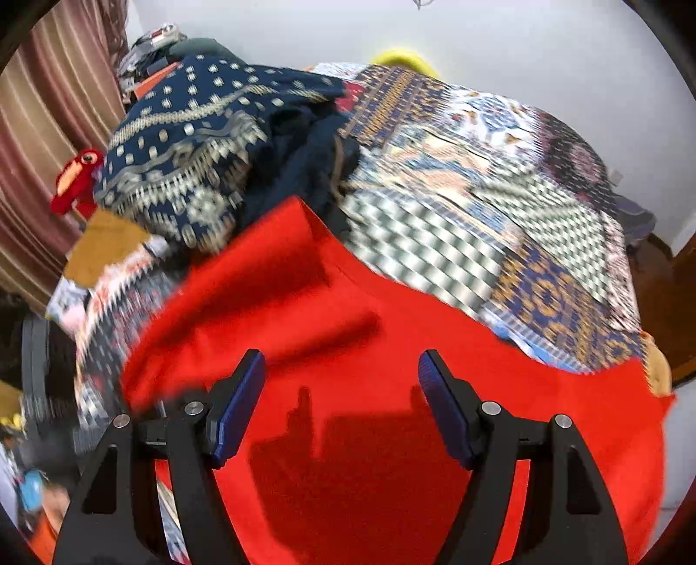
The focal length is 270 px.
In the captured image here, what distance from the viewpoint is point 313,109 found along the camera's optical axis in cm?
18.7

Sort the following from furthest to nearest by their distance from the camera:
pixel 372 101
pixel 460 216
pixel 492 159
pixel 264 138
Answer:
1. pixel 372 101
2. pixel 492 159
3. pixel 460 216
4. pixel 264 138

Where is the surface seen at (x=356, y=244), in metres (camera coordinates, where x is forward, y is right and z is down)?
(0.263, 0.017, -0.042)

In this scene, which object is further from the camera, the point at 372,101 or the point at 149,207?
the point at 372,101

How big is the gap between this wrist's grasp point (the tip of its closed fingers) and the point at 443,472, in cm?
10.5

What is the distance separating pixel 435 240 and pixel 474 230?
47 mm

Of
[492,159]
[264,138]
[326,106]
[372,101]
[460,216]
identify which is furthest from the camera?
[372,101]

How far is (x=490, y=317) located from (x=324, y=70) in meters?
0.547

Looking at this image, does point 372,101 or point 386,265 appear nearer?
point 386,265

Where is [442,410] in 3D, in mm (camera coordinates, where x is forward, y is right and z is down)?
(83, 36, 43)

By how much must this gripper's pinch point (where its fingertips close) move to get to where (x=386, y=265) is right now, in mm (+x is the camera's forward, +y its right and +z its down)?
(119, 43, -57)

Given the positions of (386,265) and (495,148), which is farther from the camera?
(495,148)

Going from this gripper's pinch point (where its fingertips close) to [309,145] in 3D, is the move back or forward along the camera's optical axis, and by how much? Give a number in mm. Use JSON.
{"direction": "forward", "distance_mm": 58}

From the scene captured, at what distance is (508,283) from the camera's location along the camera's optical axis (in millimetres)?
230

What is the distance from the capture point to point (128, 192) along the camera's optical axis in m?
0.155

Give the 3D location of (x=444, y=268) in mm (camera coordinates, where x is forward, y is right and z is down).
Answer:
(237, 98, -18)

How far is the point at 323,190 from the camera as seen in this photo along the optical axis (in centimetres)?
21.2

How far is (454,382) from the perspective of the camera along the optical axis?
8.5 cm

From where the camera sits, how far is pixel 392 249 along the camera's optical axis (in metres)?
0.251

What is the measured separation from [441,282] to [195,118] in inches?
10.34

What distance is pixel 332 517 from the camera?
12.7 cm

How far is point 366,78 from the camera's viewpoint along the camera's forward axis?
1.339ft

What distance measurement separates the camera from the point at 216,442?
0.062 metres

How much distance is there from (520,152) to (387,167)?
0.267 m

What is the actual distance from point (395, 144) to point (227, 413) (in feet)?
1.307

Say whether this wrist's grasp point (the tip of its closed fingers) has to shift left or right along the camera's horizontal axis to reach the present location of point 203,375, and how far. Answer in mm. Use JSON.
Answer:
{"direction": "left", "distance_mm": 96}

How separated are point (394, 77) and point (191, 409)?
60.9cm
